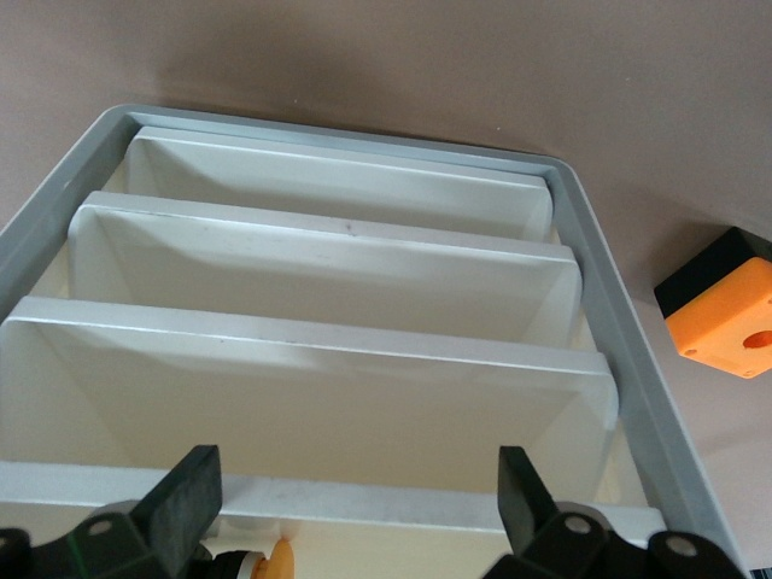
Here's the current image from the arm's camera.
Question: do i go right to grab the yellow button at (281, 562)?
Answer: no

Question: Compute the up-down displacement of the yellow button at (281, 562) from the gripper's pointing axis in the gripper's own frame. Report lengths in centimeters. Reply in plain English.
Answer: To line the gripper up with the yellow button at (281, 562) in its own frame, it must move 3.4 cm down.

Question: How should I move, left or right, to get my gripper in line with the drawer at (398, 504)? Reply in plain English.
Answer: With respect to the fingers, the drawer at (398, 504) is located on the right.

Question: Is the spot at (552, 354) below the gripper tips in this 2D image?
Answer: No.

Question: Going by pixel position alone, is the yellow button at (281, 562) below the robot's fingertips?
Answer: Yes.

